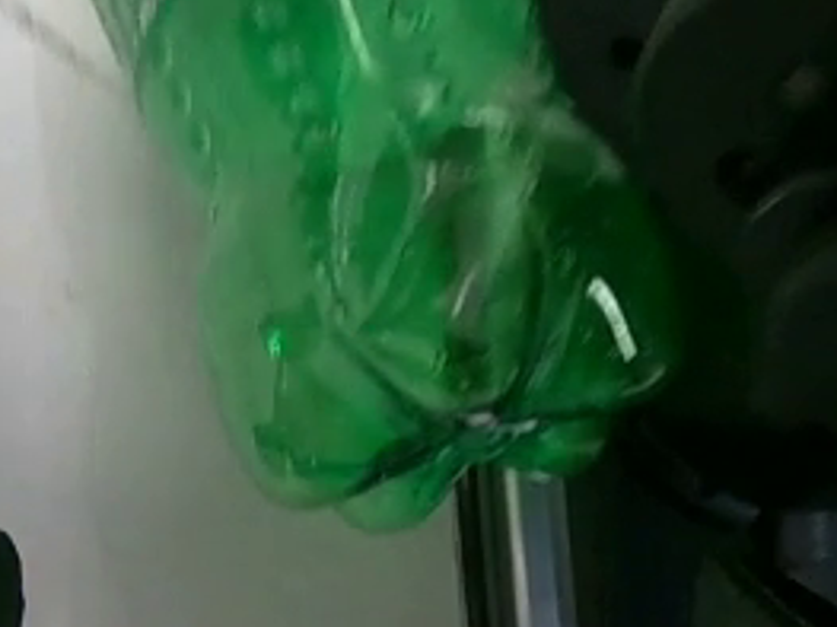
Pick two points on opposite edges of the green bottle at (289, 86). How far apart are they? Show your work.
Actual size: about 5.7 cm
Opposite edges: (152, 131), (537, 6)
Size in pixels = sqrt((537 - 152)^2 + (131 - 6)^2) = 405 px
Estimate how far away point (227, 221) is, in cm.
16.5
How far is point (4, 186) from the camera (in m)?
0.20
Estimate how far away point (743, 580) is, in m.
0.13
